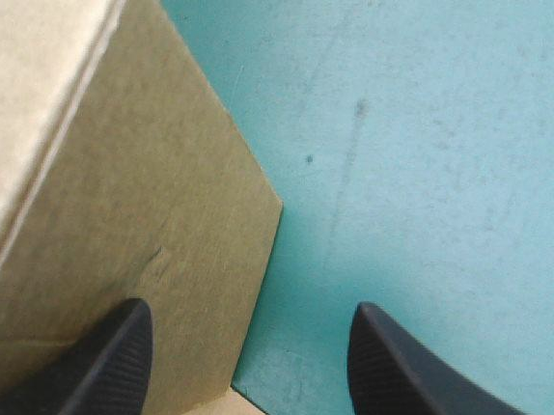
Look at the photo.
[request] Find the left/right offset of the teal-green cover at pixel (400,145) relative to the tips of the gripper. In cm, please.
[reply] Should be 7.9 cm to the right.
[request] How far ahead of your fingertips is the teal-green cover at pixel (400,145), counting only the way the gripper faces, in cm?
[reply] Still 14.2 cm.
